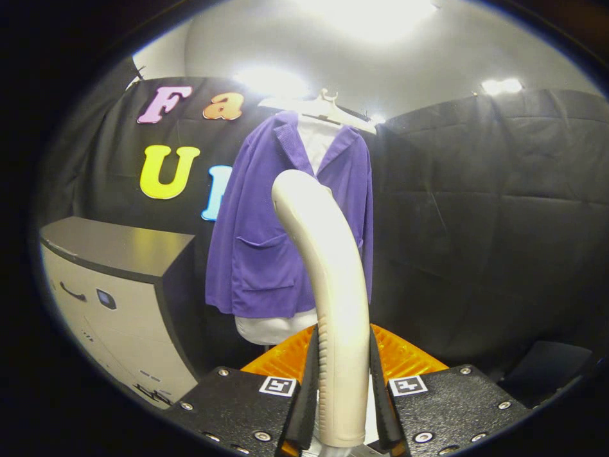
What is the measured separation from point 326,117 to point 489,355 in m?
0.974

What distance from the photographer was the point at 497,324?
0.347 m

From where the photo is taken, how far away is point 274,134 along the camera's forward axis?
0.459 m

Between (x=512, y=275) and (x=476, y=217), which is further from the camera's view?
(x=476, y=217)

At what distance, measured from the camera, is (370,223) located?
57.5 centimetres

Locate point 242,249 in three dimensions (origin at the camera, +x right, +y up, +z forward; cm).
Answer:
(-13.3, -4.8, 43.3)

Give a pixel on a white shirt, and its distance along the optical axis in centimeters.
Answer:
(318, 141), 52.1 centimeters

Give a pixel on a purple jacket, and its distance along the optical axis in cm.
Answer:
(261, 241), 44.2 cm

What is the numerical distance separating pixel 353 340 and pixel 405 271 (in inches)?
29.96

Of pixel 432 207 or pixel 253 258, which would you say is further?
pixel 432 207

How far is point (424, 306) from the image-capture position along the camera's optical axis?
2.048 feet

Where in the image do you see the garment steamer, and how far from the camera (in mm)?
[328,279], 116 mm

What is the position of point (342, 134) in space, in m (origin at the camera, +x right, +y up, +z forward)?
(0.093, 0.297, 0.516)

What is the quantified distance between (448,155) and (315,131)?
1.761 feet

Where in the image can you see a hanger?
(328,99)

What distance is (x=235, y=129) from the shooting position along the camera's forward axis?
814mm

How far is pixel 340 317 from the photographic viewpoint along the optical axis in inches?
4.09

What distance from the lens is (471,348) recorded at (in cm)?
40.1

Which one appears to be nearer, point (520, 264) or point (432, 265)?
point (520, 264)

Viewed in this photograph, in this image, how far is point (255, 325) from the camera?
43.5 centimetres

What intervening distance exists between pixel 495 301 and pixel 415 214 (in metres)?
0.500

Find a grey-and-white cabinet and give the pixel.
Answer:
(119, 286)
